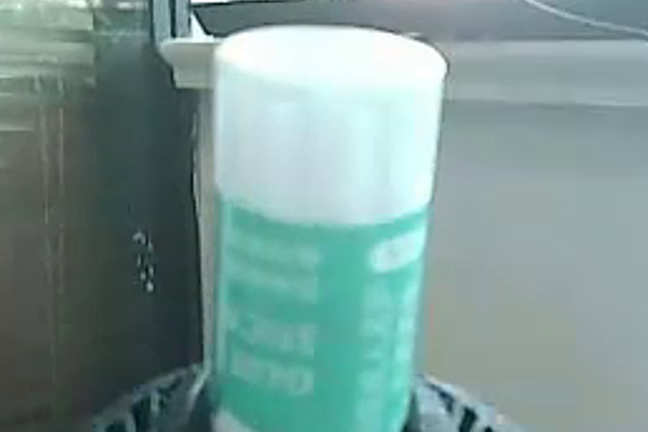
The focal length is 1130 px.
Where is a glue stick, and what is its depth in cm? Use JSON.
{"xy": [325, 131], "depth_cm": 10.4}
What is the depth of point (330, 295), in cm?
10.9
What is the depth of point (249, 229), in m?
0.11
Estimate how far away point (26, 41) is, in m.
0.77
